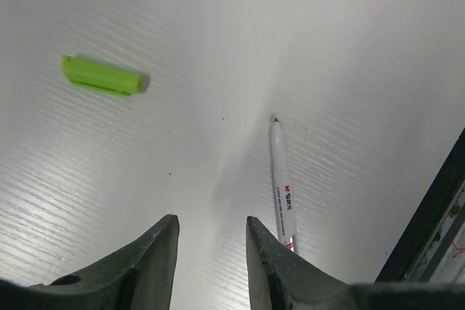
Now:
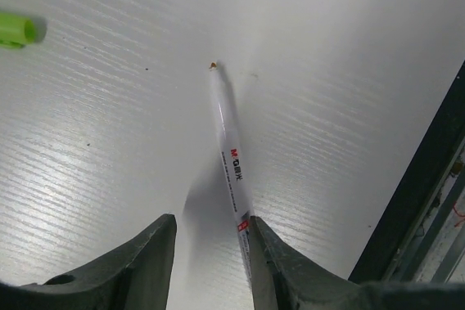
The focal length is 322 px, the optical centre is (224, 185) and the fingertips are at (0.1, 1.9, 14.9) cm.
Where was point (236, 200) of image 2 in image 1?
[285, 226]
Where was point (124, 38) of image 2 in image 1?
[208, 93]
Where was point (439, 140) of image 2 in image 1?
[442, 187]
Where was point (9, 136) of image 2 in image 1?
[111, 165]
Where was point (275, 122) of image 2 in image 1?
[319, 166]
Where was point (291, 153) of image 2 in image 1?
[329, 191]
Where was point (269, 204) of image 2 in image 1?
[308, 231]
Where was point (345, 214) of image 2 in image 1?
[366, 242]
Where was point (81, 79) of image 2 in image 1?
[171, 123]
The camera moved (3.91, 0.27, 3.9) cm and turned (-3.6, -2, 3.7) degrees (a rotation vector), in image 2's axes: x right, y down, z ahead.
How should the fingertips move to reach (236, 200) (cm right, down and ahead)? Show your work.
In image 1: (285, 226)
Lens distortion: small
With the camera's turn undone = (285, 226) rotated by (3.6, 2, -3.7) degrees = (298, 201)
Disparity in x = 298 - 236 = 62 px
Pixels from centre = 298 - 224 = 74 px
Depth = (focal length * move right - pixels from centre * move ahead) / disparity = (322 * 3.91 - 74 * 3.9) / 62 = (1259.02 - 288.6) / 62 = 970.42 / 62 = 15.7 cm
Right of the camera = (x - centre x) * depth / focal length = (236 - 224) * 15.7 / 322 = 0.6 cm
Down from the camera = (y - centre y) * depth / focal length = (200 - 185) * 15.7 / 322 = 0.7 cm
Offset = (right, down, depth) - fingertips = (0.6, 0.7, 15.7) - (0.1, 1.9, 14.9) = (0.5, -1.2, 0.8) cm
Is that point where the fingertips would close? maybe
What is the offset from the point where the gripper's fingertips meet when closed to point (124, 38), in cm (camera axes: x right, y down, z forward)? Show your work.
In image 1: (208, 93)
Lens distortion: small
With the camera's turn undone = (208, 93) rotated by (3.6, 2, -3.7) degrees = (212, 72)
Disparity in x = 212 - 124 = 88 px
Pixels from centre = 212 - 224 = -12 px
Depth = (focal length * move right - pixels from centre * move ahead) / disparity = (322 * 3.91 - (-12) * 3.9) / 88 = (1259.02 - (-46.8)) / 88 = 1305.82 / 88 = 14.8 cm
Right of the camera = (x - centre x) * depth / focal length = (124 - 224) * 14.8 / 322 = -4.6 cm
Down from the camera = (y - centre y) * depth / focal length = (38 - 185) * 14.8 / 322 = -6.8 cm
Offset = (right, down, depth) - fingertips = (-4.6, -6.8, 14.8) - (0.1, 1.9, 14.9) = (-4.7, -8.7, -0.1) cm
Is that point where the fingertips would close? no
